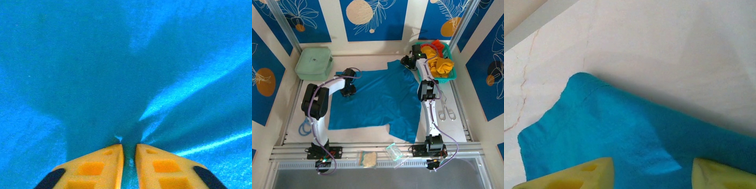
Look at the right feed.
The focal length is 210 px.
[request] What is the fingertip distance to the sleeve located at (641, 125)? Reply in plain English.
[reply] Right now, the sleeve located at (641, 125) is 2.1 cm from the gripper tips.
